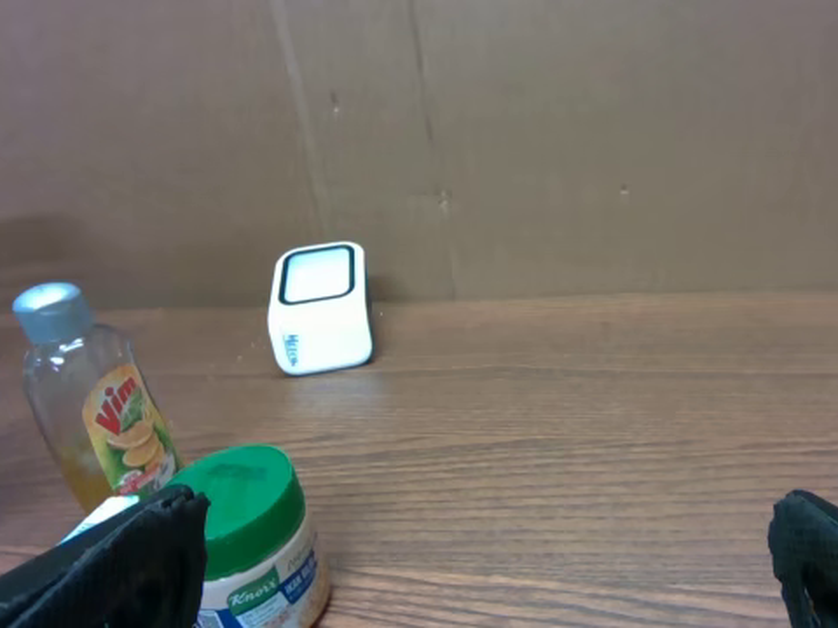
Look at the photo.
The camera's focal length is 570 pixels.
### If the camera pans left, will the jar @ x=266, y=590 drift toward the middle of the frame?
yes

### Would a coin placed midway between the bottle @ x=102, y=426 and the jar be on the left of the jar in the photo?
yes

### A card covers exactly one half of the image, left or right. Which half must it be if the bottle @ x=102, y=426 is showing?
right

